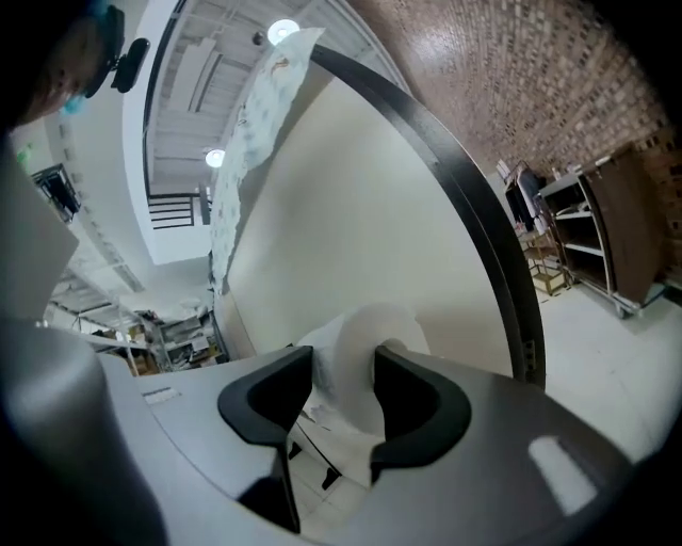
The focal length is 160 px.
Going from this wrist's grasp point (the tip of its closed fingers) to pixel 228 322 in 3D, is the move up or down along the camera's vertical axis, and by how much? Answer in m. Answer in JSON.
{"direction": "down", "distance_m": 0.386}

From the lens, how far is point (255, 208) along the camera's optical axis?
34.0cm

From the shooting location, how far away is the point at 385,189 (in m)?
0.148

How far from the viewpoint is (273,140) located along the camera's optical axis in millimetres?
250

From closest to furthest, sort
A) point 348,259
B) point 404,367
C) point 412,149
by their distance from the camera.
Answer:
point 404,367
point 412,149
point 348,259

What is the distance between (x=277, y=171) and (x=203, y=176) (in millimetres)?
4902

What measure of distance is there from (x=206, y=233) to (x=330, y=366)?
141.30 inches

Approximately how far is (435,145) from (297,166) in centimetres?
19.4

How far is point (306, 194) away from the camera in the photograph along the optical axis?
0.220 metres

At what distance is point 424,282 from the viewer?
0.466ft

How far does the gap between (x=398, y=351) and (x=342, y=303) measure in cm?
12.8

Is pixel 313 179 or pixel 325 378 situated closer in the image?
pixel 325 378

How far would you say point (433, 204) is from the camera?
0.404ft

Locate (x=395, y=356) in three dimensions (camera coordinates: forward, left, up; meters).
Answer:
(0.087, -0.033, -0.053)

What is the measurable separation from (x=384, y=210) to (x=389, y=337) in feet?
0.386

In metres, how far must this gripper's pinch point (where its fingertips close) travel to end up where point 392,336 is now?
0.045

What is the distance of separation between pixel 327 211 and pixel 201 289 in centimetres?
375.2

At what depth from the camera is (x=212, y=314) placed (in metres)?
2.015

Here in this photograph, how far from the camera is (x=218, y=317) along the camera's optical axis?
1616mm

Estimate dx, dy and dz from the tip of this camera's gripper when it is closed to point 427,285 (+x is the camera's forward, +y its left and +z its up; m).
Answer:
(0.034, -0.089, 0.038)

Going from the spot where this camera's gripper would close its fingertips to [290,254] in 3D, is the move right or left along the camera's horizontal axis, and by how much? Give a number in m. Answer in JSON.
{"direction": "left", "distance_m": 0.083}

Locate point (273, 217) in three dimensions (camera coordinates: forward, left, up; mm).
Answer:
(290, 132, 101)

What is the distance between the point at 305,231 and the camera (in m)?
0.237

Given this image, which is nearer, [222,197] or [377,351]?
[377,351]

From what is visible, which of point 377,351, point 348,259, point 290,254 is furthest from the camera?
point 290,254

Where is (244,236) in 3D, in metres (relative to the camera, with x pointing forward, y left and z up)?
(0.417, 0.278, 0.095)
